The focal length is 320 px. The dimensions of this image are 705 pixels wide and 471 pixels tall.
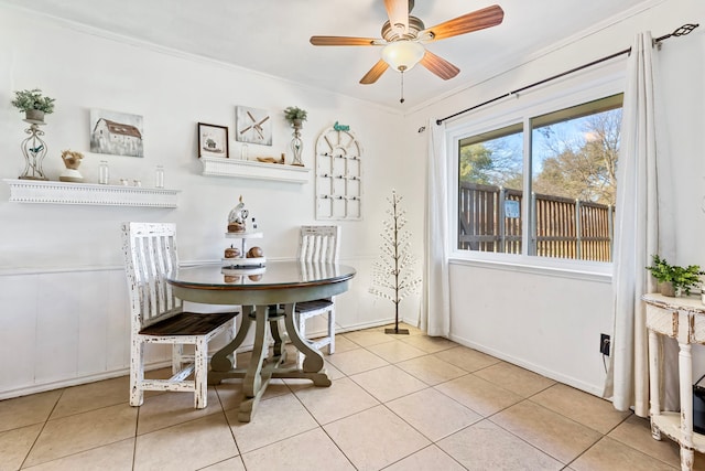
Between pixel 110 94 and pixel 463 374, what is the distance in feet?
10.9

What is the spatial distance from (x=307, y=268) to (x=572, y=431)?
1.82 meters

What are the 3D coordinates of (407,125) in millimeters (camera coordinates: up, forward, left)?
(1295, 3785, -641)

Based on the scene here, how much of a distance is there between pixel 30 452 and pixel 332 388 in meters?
1.55

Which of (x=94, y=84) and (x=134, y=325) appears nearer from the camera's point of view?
(x=134, y=325)

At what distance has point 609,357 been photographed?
196 centimetres

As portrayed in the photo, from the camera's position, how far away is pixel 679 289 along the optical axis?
168cm

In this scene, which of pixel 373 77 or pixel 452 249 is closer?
pixel 373 77

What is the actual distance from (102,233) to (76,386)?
1.06 m

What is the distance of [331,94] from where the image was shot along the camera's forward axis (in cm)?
330

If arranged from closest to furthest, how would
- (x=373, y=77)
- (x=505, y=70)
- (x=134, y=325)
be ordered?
(x=134, y=325)
(x=373, y=77)
(x=505, y=70)

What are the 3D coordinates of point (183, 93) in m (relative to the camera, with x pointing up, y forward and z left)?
(1.15, 2.61, 1.37)

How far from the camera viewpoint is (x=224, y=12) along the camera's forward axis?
82.5 inches

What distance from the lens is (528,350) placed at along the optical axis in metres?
2.53

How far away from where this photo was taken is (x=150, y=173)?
8.14 ft

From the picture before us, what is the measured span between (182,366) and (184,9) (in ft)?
7.99

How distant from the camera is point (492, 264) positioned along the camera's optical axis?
9.19ft

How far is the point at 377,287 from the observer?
362 cm

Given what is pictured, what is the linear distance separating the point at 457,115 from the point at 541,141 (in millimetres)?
789

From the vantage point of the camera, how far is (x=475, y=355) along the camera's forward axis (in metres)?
2.80

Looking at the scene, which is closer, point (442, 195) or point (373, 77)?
point (373, 77)

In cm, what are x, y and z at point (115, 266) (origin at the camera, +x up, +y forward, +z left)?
(-23, 236, 174)

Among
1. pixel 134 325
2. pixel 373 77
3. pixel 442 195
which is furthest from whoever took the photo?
pixel 442 195
